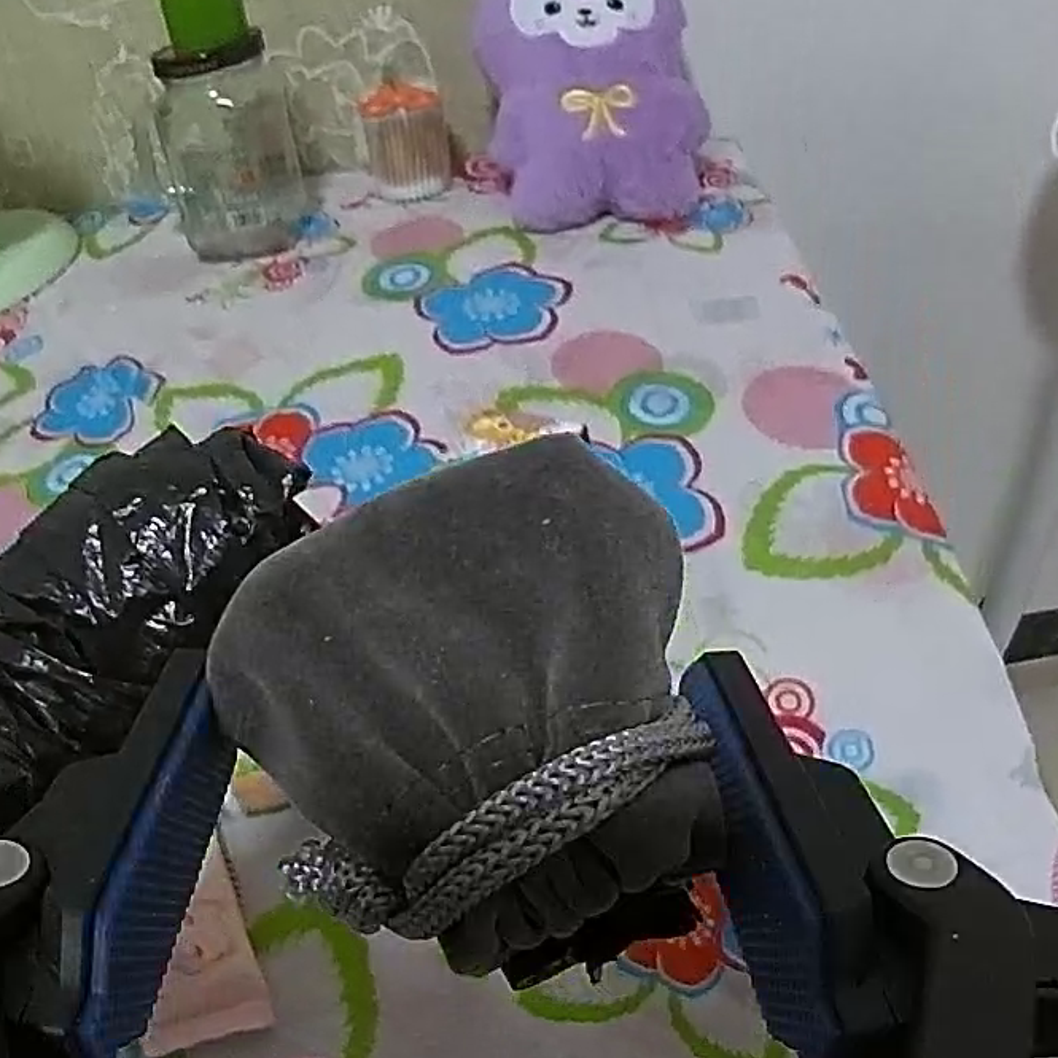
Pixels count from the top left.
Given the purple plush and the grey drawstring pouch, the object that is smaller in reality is the grey drawstring pouch.
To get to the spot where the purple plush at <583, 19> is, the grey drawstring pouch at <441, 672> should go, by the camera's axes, 8.1 centimeters right, 27.7 centimeters up and 47.1 centimeters forward.
